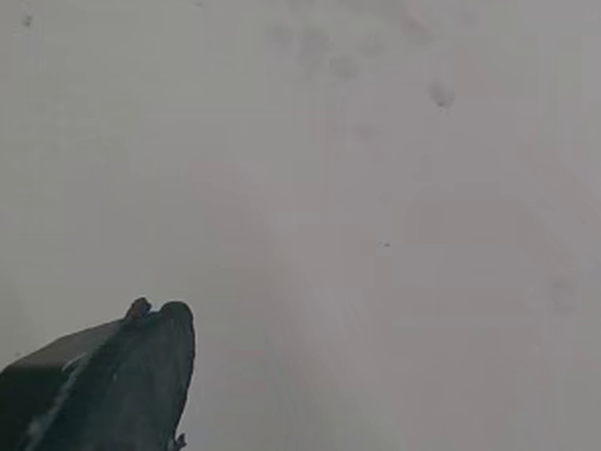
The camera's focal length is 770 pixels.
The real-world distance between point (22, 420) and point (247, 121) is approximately 0.11 meters.
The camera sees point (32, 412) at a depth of 0.07 meters.
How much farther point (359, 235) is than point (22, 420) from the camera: 0.11 meters.
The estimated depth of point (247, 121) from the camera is 0.17 meters.
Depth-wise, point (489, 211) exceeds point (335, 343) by 0.03 meters.
